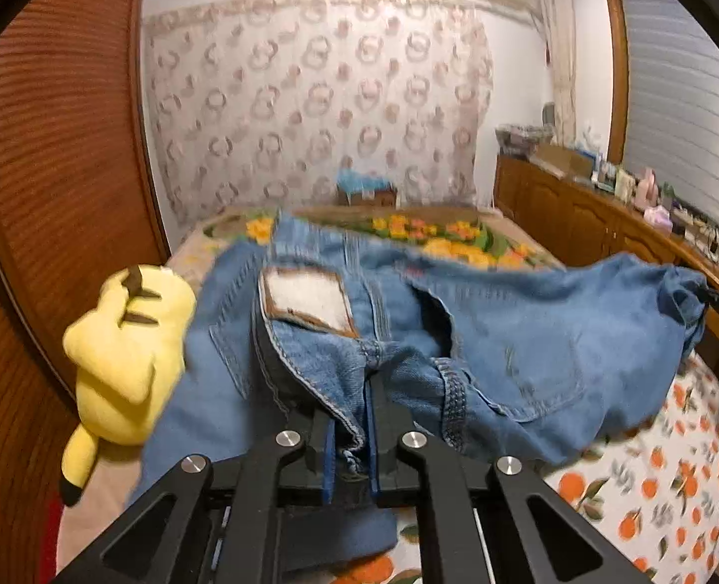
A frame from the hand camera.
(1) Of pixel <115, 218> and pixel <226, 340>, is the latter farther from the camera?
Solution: No
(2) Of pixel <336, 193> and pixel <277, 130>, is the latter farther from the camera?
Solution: No
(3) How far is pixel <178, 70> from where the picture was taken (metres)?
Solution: 1.2 meters
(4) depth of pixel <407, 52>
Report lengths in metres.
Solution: 1.4 meters
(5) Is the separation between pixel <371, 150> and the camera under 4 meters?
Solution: Yes
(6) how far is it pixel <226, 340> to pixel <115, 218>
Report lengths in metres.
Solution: 0.8 meters
